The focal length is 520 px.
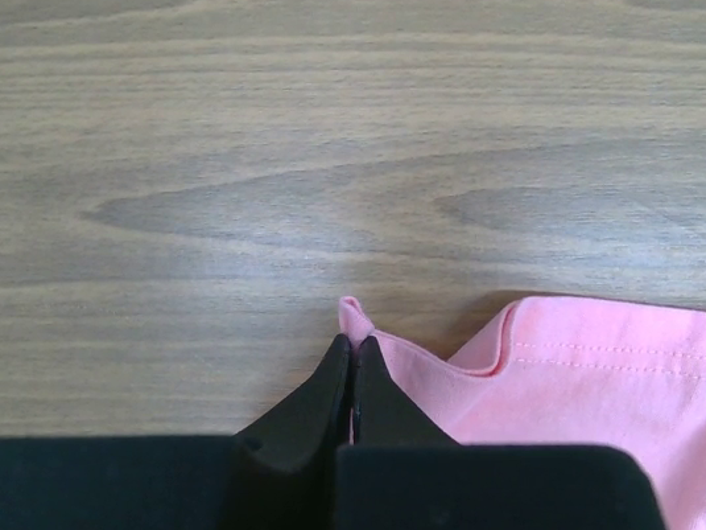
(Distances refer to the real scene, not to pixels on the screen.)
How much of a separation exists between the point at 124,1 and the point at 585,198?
169 millimetres

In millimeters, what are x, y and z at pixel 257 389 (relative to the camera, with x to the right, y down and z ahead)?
(-34, 44, 183)

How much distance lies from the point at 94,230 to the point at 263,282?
6.2 cm

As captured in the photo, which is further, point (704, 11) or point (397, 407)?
point (704, 11)

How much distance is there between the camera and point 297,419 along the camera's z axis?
0.086m

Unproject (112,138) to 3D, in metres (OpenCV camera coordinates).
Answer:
(-0.082, -0.043, 0.182)

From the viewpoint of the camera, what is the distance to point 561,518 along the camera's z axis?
0.030 m

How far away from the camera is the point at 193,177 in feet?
0.592

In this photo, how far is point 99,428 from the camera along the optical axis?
18.8 cm

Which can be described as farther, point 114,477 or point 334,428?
point 334,428

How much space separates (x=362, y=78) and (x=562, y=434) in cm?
13.9

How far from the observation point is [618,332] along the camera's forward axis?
169 millimetres

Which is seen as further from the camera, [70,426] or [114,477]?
[70,426]

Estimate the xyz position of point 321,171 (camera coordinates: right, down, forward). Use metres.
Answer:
(-0.011, -0.032, 0.177)

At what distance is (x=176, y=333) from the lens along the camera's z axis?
0.184m

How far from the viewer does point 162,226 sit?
182mm

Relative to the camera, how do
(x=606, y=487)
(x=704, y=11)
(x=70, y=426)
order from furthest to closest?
1. (x=70, y=426)
2. (x=704, y=11)
3. (x=606, y=487)

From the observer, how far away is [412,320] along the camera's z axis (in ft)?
0.584

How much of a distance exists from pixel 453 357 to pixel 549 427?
0.136 ft

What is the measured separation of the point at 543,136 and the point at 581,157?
0.015 m

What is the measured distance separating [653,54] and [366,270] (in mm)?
119

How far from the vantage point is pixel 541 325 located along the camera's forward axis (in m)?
0.171

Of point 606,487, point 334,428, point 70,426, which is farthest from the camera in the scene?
point 70,426
